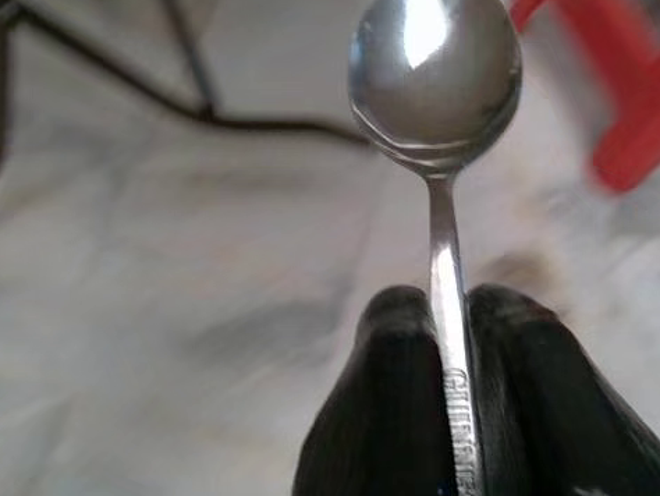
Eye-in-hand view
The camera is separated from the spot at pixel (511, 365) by 70 mm.
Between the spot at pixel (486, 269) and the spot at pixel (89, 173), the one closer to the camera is the spot at pixel (486, 269).
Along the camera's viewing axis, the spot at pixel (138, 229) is 813 mm out.
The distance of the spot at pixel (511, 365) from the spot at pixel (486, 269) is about 680 mm.
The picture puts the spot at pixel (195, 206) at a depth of 821 mm.
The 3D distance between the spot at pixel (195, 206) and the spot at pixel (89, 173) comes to 170 mm.
